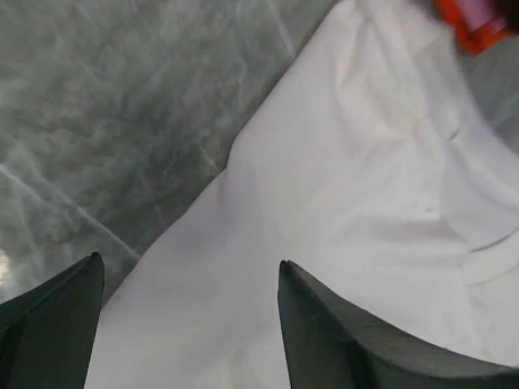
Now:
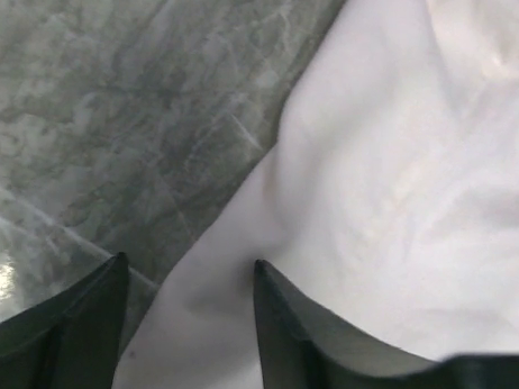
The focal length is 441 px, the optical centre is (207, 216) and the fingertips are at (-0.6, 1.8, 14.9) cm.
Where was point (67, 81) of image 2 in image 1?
[91, 110]
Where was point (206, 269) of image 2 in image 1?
[173, 246]
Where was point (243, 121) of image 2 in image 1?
[206, 149]
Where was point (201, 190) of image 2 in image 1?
[173, 192]
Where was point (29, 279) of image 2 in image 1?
[49, 238]
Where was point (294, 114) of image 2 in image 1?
[241, 147]
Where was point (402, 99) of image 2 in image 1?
[315, 146]
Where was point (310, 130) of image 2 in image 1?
[250, 160]
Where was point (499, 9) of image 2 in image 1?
[383, 93]
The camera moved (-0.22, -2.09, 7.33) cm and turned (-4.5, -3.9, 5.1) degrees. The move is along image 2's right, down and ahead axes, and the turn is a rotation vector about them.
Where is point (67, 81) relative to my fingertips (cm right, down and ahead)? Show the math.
In image 1: (91, 110)
Lens distortion: small
With the camera's turn undone = (91, 110) rotated by (4.5, 3.9, -5.1) degrees = (110, 84)
Shift in x = 110 - 67 = 43 px
Pixels from centre = 110 - 207 = -97 px
Depth = (focal length × move right - pixels from centre × move ahead) / shift = (441 × (-0.22) - (-97) × 7.33) / 43 = (-97.02 - (-711.01)) / 43 = 613.99 / 43 = 14.3 cm
Right of the camera = (x - centre x) × depth / focal length = (67 - 207) × 14.3 / 441 = -4.5 cm
Down from the camera = (y - centre y) × depth / focal length = (81 - 216) × 14.3 / 441 = -4.4 cm
From the fingertips = (right, down, depth) - fingertips = (-4.5, -4.4, 14.3) - (-0.6, 1.8, 14.9) = (-3.9, -6.2, -0.6) cm
If I closed now, would that point be between the fingertips? no
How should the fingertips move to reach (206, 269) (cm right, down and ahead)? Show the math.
In image 1: (173, 246)
Lens distortion: small
With the camera's turn undone = (173, 246) rotated by (4.5, 3.9, -5.1) degrees = (204, 213)
Shift in y = 213 - 269 = -56 px
Pixels from centre = 213 - 216 = -3 px
Depth = (focal length × move down - pixels from centre × move ahead) / shift = (441 × (-2.09) - (-3) × 7.33) / (-56) = (-921.69 - (-21.99)) / (-56) = -899.7 / (-56) = 16.1 cm
Right of the camera = (x - centre x) × depth / focal length = (206 - 207) × 16.1 / 441 = 0.0 cm
Down from the camera = (y - centre y) × depth / focal length = (269 - 216) × 16.1 / 441 = 1.9 cm
From the fingertips = (right, down, depth) - fingertips = (0.0, 1.9, 16.1) - (-0.6, 1.8, 14.9) = (0.6, 0.1, 1.2) cm
If I closed now, would that point be between the fingertips? maybe
